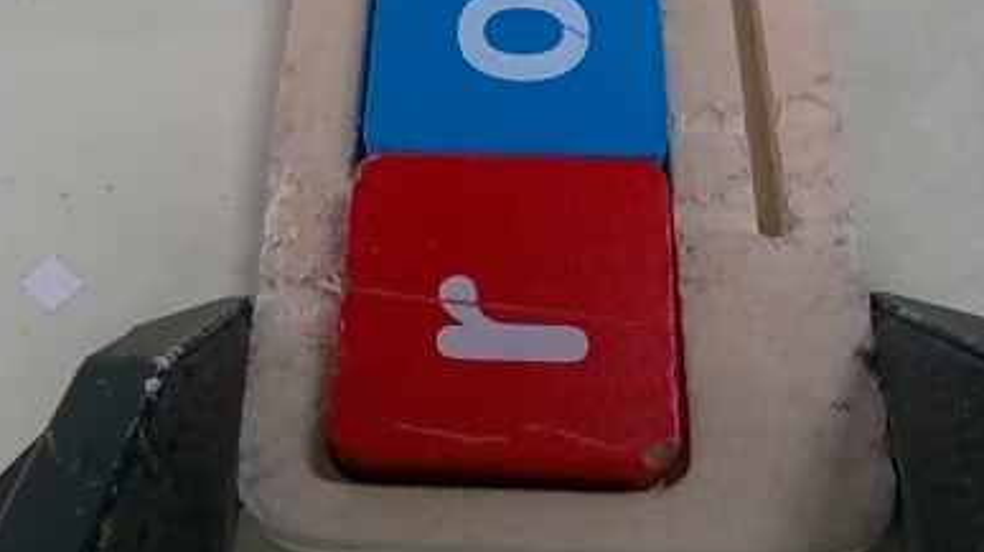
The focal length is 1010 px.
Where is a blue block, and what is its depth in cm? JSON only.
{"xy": [517, 39], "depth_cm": 11.0}
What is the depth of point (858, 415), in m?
0.093
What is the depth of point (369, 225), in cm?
9.8
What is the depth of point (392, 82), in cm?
10.7
